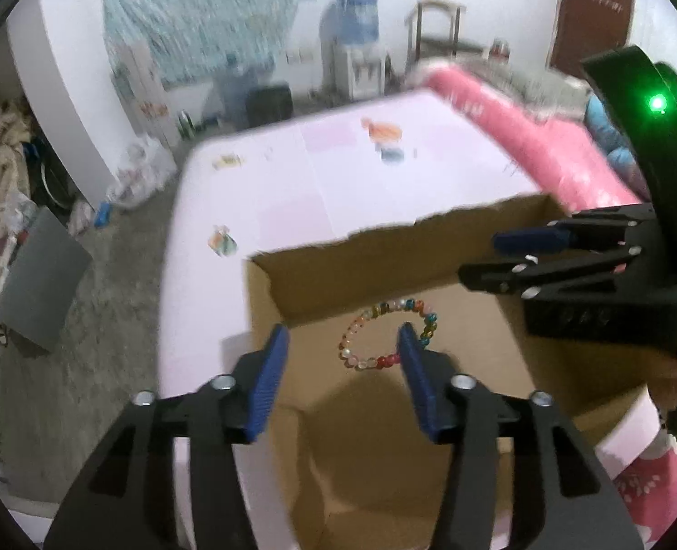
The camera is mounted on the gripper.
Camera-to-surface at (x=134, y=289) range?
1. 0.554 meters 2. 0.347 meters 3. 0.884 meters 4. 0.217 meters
3. 0.884 meters
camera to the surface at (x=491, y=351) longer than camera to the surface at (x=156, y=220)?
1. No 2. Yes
1. No
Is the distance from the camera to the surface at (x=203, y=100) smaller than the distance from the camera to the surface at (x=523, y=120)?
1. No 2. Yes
1. No
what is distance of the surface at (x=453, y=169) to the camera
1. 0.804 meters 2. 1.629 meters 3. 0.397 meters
3. 0.397 meters
